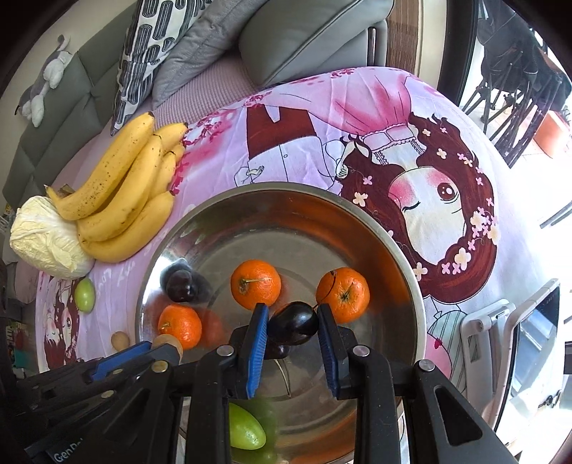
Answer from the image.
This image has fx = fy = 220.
- the surface at <161, 350>-the surface at <366, 154> closer to camera: surface at <161, 350>
- camera depth of the dark plum at pixel <294, 322> (centimeters): 10.8
- the surface at <196, 141> z distance from camera (centimeters): 27.2
- point-to-point distance the dark plum at pixel <294, 322>–the surface at <366, 154> (centimeters): 17.2
